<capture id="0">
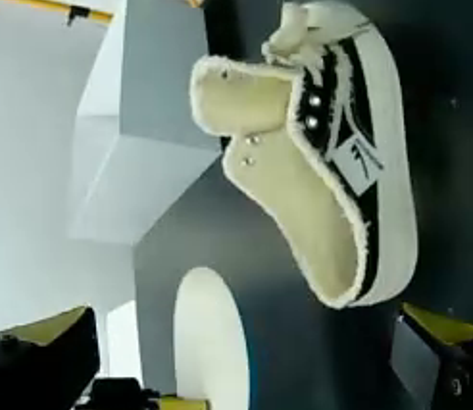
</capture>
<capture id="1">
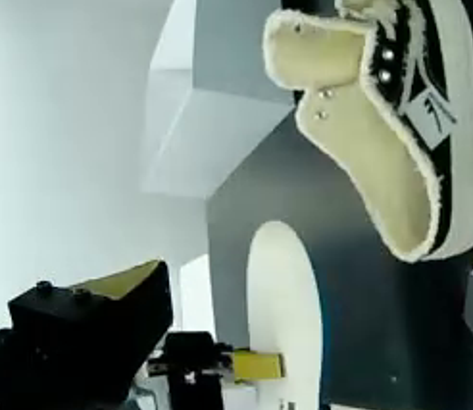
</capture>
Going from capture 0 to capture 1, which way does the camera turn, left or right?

Left

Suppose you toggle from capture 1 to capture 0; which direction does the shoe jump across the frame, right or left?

Left

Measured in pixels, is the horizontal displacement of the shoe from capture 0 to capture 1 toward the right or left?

Right

